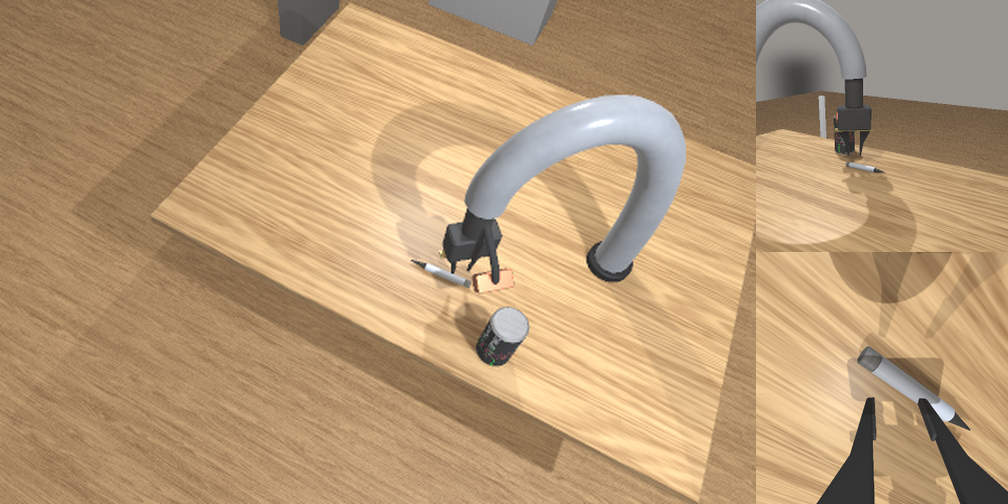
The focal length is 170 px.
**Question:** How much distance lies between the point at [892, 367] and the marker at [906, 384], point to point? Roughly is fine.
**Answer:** 2 cm.

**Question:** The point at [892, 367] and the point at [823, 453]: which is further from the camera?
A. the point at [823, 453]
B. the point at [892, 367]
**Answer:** A.

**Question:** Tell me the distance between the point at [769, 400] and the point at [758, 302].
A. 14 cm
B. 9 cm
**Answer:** B.

